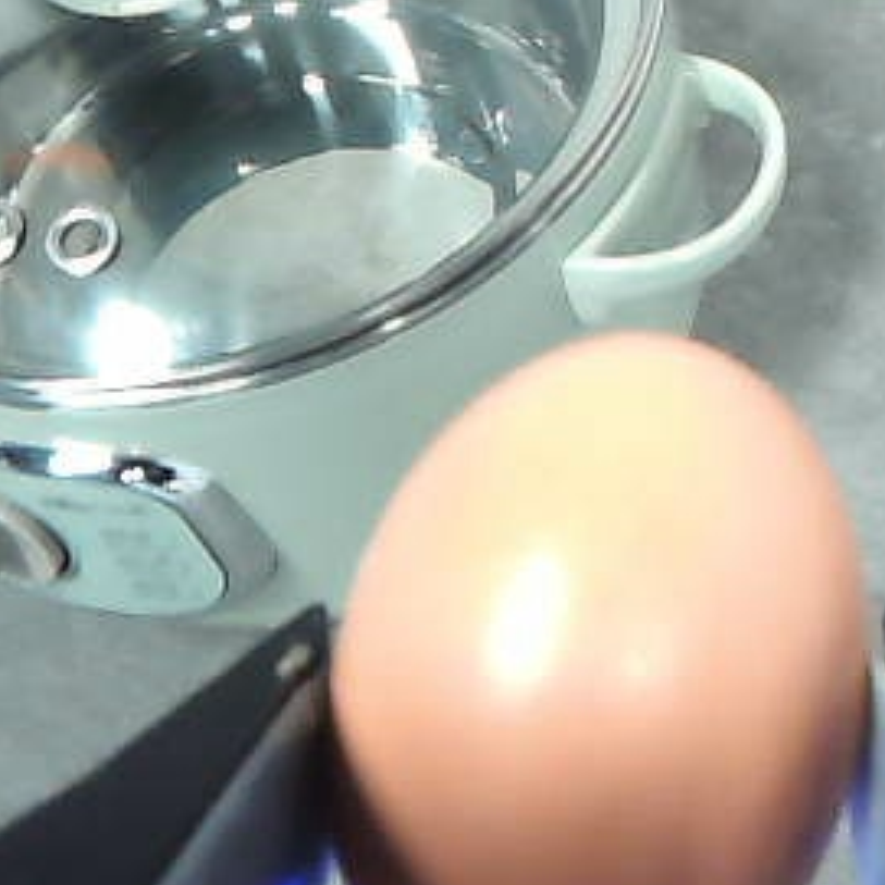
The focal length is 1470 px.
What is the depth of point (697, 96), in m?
0.368
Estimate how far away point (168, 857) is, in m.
0.086
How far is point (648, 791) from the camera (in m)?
0.097
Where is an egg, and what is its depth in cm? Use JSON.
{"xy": [602, 703], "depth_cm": 9.8}
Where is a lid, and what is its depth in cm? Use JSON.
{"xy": [217, 44], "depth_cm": 47.1}
